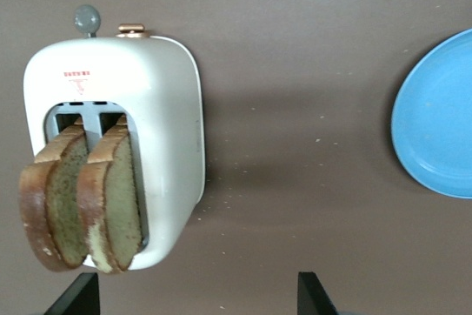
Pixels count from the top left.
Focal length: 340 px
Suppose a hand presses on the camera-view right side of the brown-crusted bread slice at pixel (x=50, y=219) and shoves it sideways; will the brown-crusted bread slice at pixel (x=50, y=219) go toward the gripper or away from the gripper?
away from the gripper
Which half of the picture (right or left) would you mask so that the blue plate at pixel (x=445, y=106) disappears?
right
